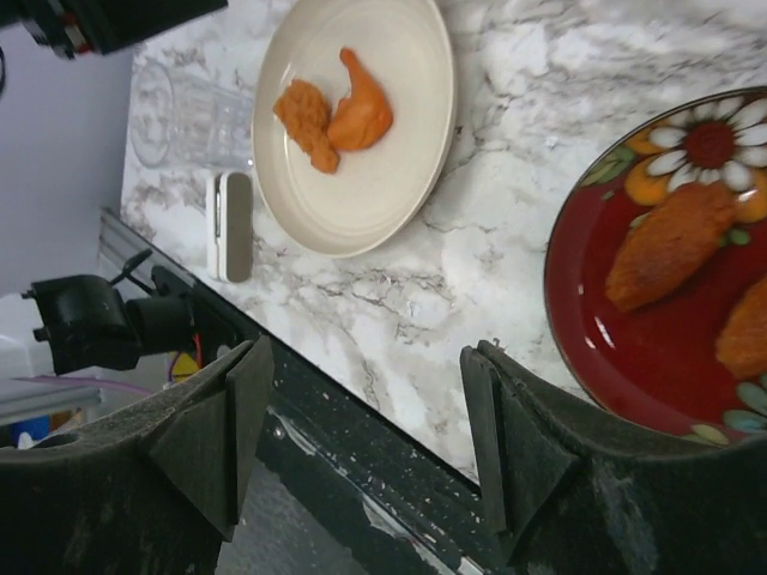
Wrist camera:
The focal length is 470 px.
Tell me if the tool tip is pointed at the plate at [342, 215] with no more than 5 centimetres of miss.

No

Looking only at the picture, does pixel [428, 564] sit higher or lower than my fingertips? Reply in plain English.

Pixel [428, 564] is lower in the picture.

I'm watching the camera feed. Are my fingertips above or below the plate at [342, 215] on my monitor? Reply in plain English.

The fingertips appear below the plate at [342, 215] in the picture.

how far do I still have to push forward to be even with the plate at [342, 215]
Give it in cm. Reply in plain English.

The axial distance from the jaws to the plate at [342, 215] is 20.3 centimetres.

